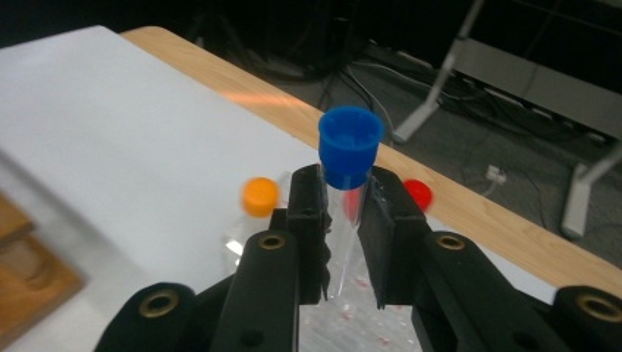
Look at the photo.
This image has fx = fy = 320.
What length does the blue cap located at 351,125 have? Measure in centimeters. Round it. Answer in a sentence.
I make the blue cap located at 351,125 about 2 centimeters.
Does the blue cap located at 351,125 measure less than 2.4 centimeters from side to side?
yep
What's the z-distance of the blue cap located at 351,125 from the camera? Measure in centimeters. Round it. Tell me briefly.
Around 7 centimeters.
